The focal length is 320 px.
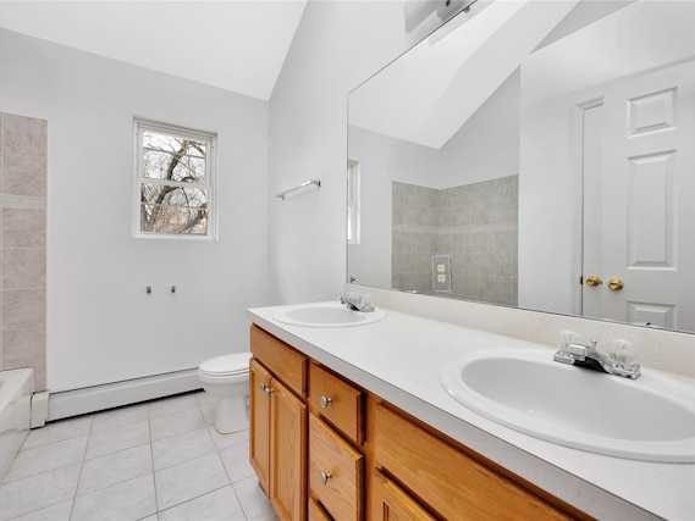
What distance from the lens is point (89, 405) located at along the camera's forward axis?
7.32ft

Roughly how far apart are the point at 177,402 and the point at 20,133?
81.3 inches

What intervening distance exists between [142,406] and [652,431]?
2846 millimetres

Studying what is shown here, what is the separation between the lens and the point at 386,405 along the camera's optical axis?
71cm

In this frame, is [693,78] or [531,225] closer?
[693,78]

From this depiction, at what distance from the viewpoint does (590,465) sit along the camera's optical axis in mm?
401

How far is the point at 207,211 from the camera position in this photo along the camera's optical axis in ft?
9.05

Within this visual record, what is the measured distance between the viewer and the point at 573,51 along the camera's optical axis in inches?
35.8

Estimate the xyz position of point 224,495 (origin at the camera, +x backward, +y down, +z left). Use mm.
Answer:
(-1513, 1103, 577)

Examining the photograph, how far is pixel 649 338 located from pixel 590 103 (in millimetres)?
634

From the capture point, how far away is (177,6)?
216 cm

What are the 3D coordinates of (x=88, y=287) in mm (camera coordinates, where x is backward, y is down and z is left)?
(-2246, 186, 1790)

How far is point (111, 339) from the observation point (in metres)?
2.33

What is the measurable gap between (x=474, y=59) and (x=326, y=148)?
1023mm

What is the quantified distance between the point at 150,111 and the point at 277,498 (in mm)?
2655

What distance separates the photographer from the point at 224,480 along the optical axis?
1.62 meters

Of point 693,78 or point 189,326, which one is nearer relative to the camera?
point 693,78

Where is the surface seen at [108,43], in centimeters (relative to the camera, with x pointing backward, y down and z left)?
(-222, -149, 164)

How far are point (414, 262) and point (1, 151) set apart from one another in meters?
2.57

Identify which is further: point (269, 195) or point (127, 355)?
point (269, 195)

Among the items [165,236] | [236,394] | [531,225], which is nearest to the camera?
[531,225]

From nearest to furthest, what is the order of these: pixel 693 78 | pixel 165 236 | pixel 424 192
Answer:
pixel 693 78, pixel 424 192, pixel 165 236

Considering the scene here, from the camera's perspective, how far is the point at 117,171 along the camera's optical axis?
7.69ft
